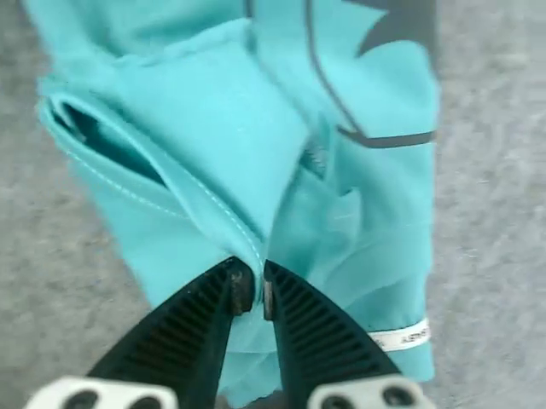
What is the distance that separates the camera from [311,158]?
0.456 ft

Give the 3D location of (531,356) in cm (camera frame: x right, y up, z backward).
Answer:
(18.2, -10.9, -26.9)

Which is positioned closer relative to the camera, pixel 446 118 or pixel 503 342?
pixel 446 118

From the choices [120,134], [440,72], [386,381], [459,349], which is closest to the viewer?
[386,381]

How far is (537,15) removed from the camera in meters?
0.18

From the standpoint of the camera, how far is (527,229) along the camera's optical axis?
22.4 centimetres

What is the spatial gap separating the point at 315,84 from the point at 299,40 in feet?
0.05

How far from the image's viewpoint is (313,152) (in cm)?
13.8

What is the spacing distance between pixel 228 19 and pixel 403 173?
0.270ft

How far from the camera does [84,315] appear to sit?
16.0cm

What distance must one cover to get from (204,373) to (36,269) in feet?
0.32

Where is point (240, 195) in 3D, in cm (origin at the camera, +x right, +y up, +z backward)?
(-1.0, 0.2, -12.9)

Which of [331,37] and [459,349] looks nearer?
[331,37]

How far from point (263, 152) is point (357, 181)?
38 mm

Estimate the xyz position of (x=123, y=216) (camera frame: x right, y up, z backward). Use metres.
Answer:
(-0.050, -0.005, -0.132)

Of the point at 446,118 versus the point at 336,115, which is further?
the point at 446,118

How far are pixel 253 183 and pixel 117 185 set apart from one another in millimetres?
44

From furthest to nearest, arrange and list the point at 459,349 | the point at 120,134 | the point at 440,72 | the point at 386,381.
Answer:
1. the point at 459,349
2. the point at 440,72
3. the point at 120,134
4. the point at 386,381

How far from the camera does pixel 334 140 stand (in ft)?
0.46

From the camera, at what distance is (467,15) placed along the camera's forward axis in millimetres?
170

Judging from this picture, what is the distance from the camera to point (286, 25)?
0.418 ft

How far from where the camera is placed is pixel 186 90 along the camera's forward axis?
0.407 ft

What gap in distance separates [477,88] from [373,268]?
0.338 feet
